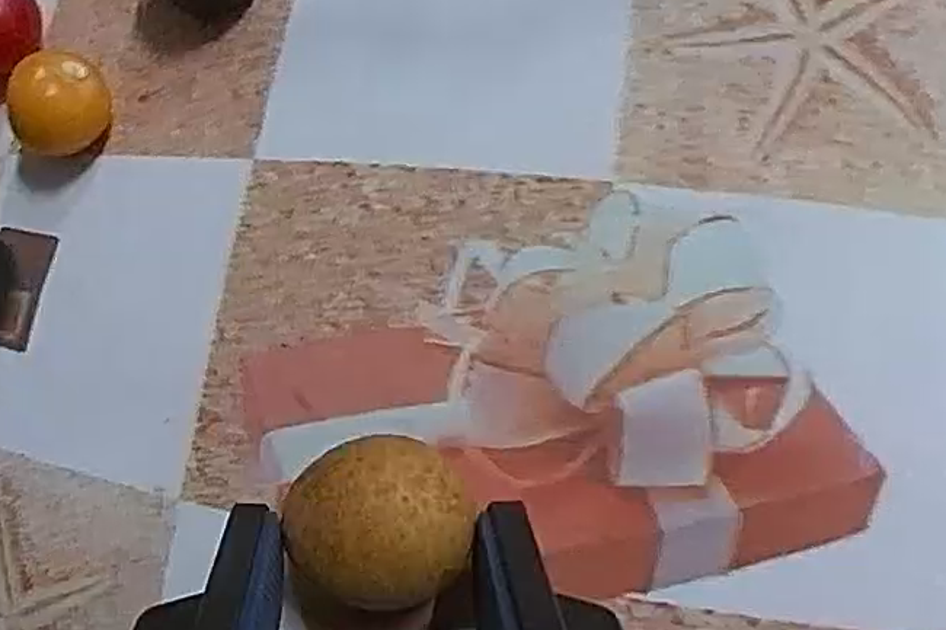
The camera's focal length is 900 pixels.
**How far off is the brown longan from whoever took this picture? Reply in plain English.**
Relative to the camera, the brown longan sits at a depth of 11.3 cm.

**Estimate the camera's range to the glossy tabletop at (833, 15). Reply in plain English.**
The picture puts the glossy tabletop at a depth of 13.4 cm.

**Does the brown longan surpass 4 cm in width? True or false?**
false

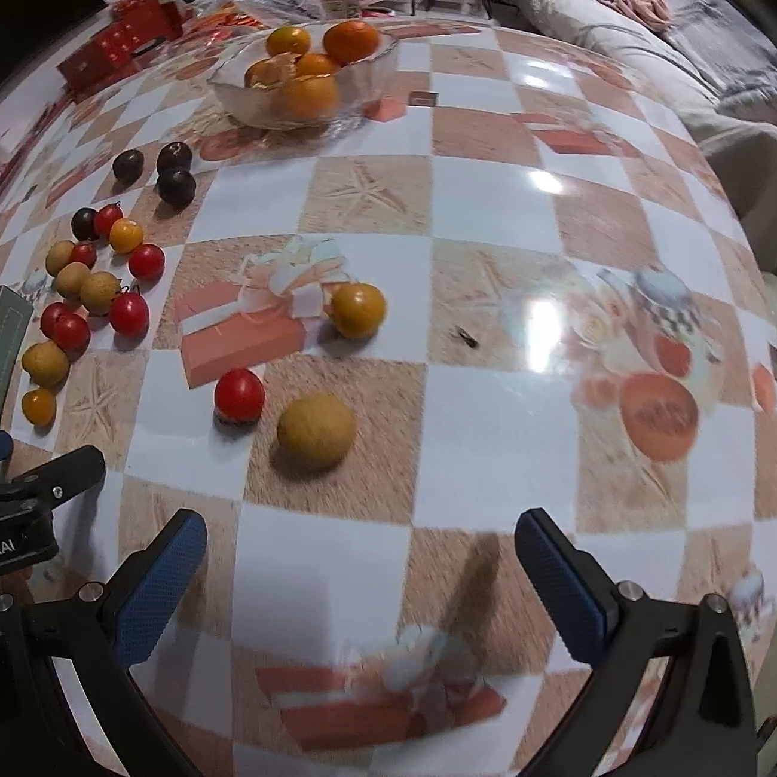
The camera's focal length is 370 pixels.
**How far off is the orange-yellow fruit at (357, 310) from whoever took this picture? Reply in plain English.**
Relative to the camera, the orange-yellow fruit at (357, 310) sits at a depth of 13.4 cm.

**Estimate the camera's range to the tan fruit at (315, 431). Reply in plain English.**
The picture puts the tan fruit at (315, 431) at a depth of 12.1 cm.

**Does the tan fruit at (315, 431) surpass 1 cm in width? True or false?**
true

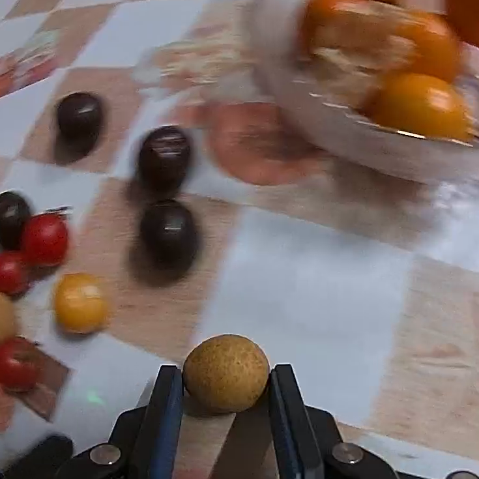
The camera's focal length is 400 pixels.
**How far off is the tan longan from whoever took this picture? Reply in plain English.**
Relative to the camera, the tan longan sits at a depth of 11.3 cm.

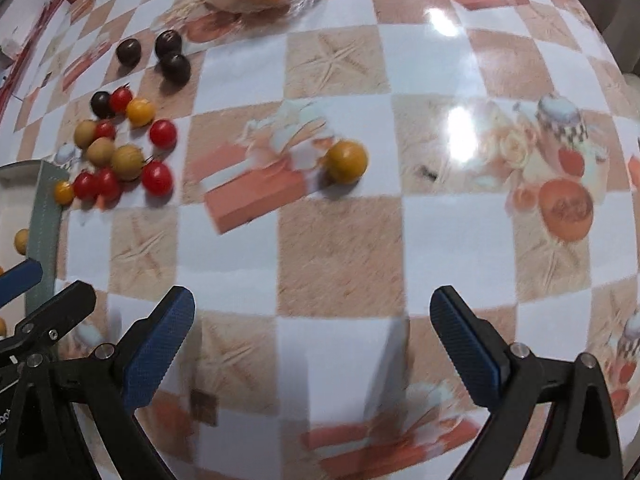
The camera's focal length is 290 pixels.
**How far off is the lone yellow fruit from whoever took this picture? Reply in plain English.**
Relative to the camera, the lone yellow fruit sits at a depth of 13.9 cm.

